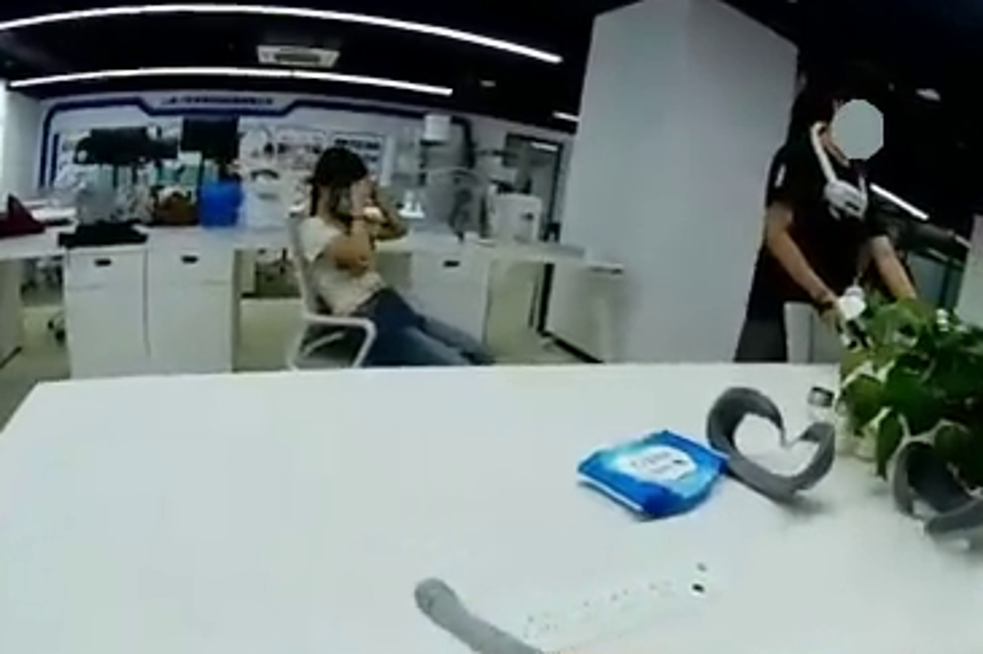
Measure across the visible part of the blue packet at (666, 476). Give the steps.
Actual size ~ 12.8 cm
Edges: (606, 447), (703, 495)
Apparent size = sqrt((703 - 606)**2 + (495 - 447)**2) = 108 px
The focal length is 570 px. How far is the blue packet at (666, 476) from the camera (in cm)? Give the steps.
Depth = focal length * actual size / apparent size = 570 * 12.8 / 108 = 67.6 cm
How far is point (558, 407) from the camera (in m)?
0.853
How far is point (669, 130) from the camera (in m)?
3.000
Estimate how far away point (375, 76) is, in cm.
502.9
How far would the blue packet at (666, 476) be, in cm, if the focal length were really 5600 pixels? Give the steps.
Depth = focal length * actual size / apparent size = 5600 * 12.8 / 108 = 663.7 cm
